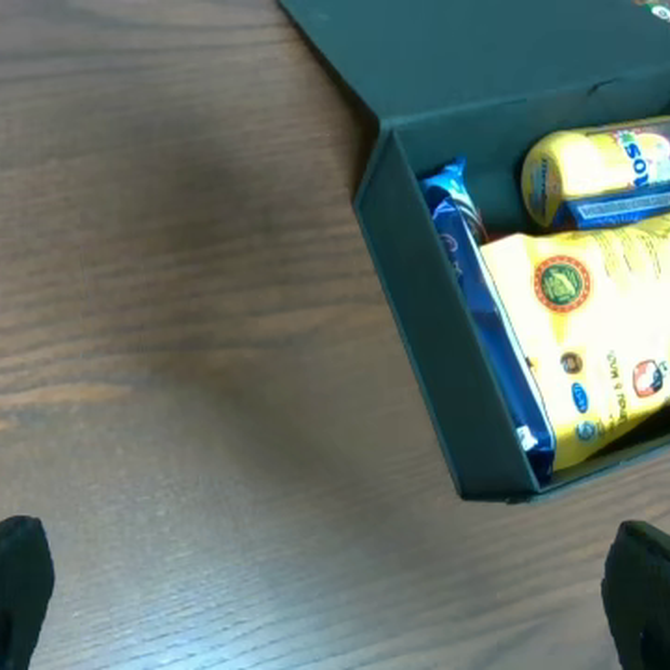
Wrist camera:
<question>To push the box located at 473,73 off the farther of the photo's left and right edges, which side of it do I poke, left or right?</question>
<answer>Right.</answer>
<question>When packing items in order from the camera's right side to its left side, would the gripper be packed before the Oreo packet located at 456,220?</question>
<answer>No.</answer>
